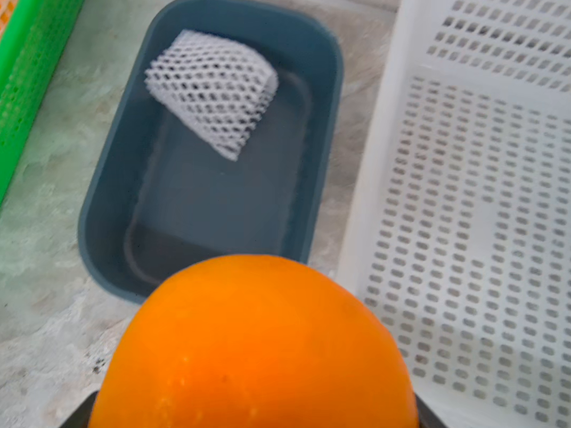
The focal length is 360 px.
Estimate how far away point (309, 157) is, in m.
0.320
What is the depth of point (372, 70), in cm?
35.7
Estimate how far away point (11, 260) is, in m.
0.317
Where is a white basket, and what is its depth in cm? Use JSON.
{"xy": [557, 257], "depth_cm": 30.5}
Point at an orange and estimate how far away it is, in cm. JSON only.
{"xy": [259, 392], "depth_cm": 6.8}
